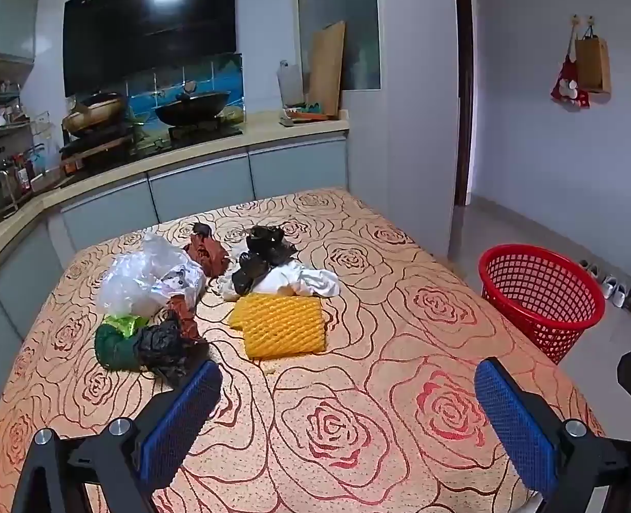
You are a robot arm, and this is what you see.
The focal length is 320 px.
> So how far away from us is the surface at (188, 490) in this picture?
about 17.3 cm
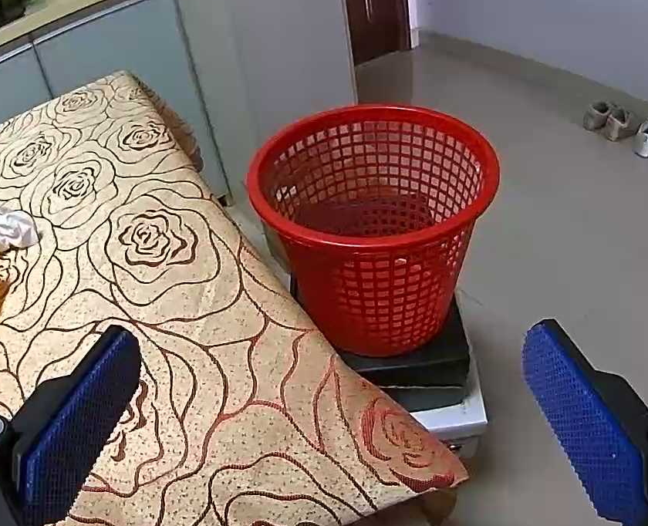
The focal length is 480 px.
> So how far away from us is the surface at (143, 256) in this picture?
about 32.4 cm
